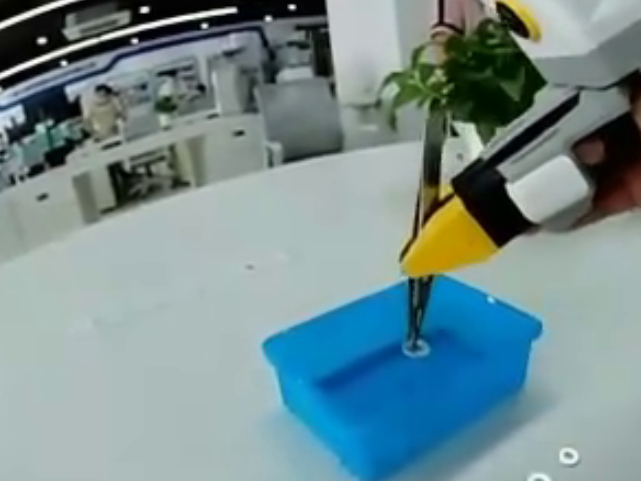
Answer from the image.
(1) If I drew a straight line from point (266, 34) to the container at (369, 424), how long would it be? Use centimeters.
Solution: 604
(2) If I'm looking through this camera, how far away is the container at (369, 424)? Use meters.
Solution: 0.23
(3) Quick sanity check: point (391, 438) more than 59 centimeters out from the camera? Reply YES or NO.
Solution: NO.
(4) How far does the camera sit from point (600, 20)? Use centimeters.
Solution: 15
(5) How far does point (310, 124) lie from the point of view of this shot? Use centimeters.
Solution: 253
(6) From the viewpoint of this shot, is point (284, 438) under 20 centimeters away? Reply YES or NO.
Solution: NO.
